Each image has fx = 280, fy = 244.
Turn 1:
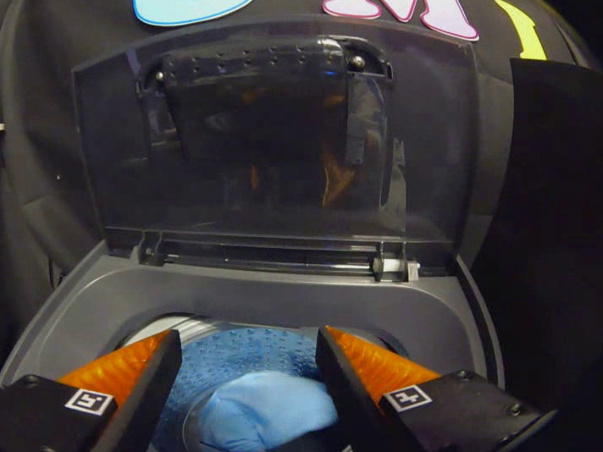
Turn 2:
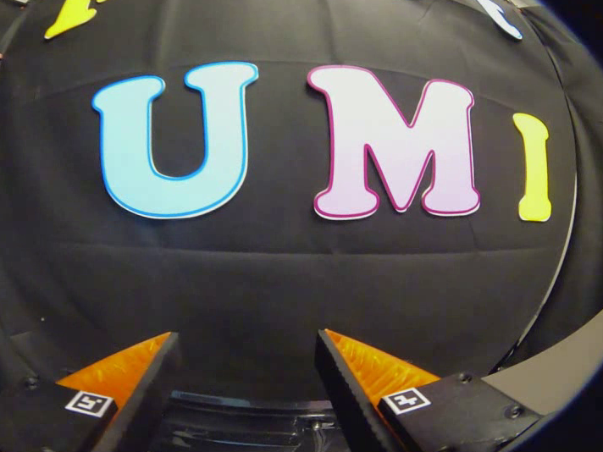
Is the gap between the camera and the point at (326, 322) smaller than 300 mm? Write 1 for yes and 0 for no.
0

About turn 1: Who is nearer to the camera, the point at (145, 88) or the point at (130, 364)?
the point at (130, 364)

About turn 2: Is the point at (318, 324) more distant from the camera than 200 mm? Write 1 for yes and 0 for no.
1

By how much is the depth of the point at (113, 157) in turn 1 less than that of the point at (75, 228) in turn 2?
194 mm

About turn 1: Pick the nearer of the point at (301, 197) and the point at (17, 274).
the point at (301, 197)

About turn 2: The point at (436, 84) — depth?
approximately 427 mm

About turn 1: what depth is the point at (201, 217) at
approximately 226 mm

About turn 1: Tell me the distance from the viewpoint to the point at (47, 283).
approximately 580 mm

